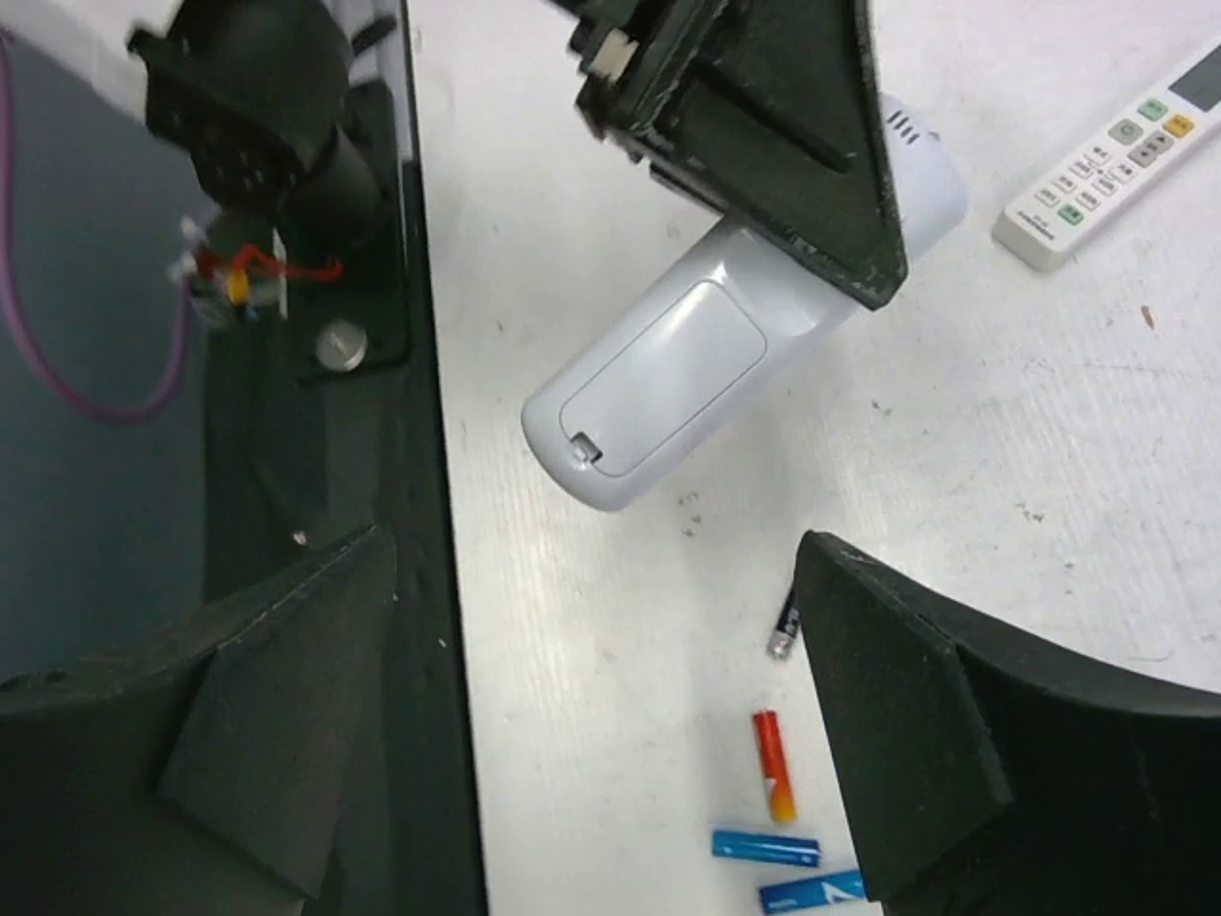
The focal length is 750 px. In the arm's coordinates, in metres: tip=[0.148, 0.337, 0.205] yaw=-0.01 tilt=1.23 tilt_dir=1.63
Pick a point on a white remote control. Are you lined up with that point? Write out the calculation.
White remote control: pixel (1155, 132)
Spot straight below the gripper: (678, 651)
Offset right in the picture ≈ 0.235 m
Offset up in the picture ≈ 0.232 m
Picture right, in the arm's axes = (cos(yaw), sin(yaw)) = (cos(-0.01), sin(-0.01)) = (1.000, -0.010)
Picture up, in the arm's axes = (-sin(yaw), cos(yaw)) = (0.010, 1.000)
Move = offset right · picture right + offset up · picture up = 0.235 · (1.000, -0.010) + 0.232 · (0.010, 1.000) = (0.237, 0.230) m
Goal = tip + move = (0.148, 0.337) + (0.237, 0.230) = (0.385, 0.567) m
Length of the move = √(0.237² + 0.230²) = 0.330 m
Lined up (within 0.02 m)? 0.330 ≥ 0.02, so no
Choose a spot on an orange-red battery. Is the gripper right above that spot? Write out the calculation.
Orange-red battery: pixel (783, 806)
Spot straight below the gripper: (678, 651)
Offset right in the picture ≈ 0.042 m
Offset up in the picture ≈ -0.064 m
Picture right, in the arm's axes = (cos(yaw), sin(yaw)) = (cos(-0.01), sin(-0.01)) = (1.000, -0.010)
Picture up, in the arm's axes = (-sin(yaw), cos(yaw)) = (0.010, 1.000)
Move = offset right · picture right + offset up · picture up = 0.042 · (1.000, -0.010) + (-0.064) · (0.010, 1.000) = (0.041, -0.064) m
Goal = tip + move = (0.148, 0.337) + (0.041, -0.064) = (0.189, 0.273) m
Length of the move = √(0.041² + (-0.064)²) = 0.076 m
Lined up (within 0.02 m)? 0.076 ≥ 0.02, so no
